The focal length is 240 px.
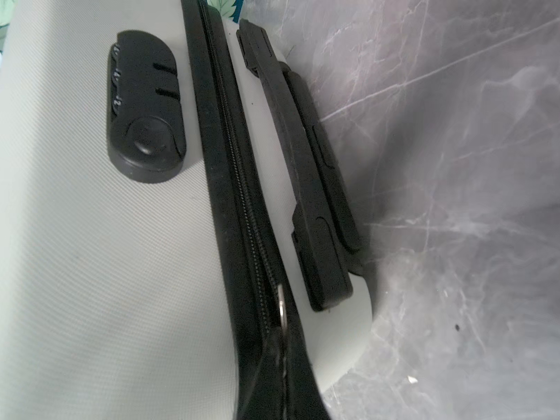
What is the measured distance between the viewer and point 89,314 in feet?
0.245

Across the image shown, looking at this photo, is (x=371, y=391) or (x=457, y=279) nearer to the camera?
(x=457, y=279)

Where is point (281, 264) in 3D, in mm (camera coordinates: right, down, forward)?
(1, 22, 104)

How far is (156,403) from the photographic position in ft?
0.247

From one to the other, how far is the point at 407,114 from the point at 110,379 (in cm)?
19.7

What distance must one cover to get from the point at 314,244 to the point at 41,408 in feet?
0.328

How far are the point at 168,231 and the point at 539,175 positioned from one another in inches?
6.71

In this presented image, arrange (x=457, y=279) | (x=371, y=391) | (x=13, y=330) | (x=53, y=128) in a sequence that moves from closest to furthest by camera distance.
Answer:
(x=13, y=330) → (x=53, y=128) → (x=457, y=279) → (x=371, y=391)

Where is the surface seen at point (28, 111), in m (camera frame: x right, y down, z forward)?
(-0.100, -0.037, 0.094)

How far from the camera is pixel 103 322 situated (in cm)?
7.6

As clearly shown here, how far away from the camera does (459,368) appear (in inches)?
5.44

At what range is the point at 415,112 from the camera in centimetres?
15.5

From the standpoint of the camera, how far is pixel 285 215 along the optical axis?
12.2cm

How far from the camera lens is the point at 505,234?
120 millimetres

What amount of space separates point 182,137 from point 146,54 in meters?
0.048

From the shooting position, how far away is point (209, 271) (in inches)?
3.77

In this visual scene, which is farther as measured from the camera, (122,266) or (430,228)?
(430,228)

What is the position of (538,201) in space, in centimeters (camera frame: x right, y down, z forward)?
(12.4, -0.4, 11.0)

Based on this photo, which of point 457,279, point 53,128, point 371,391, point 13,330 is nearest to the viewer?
point 13,330

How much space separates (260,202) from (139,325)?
64 mm

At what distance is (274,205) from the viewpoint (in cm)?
12.0

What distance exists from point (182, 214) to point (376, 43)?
0.606ft

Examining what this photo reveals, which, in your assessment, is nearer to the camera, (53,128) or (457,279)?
(53,128)
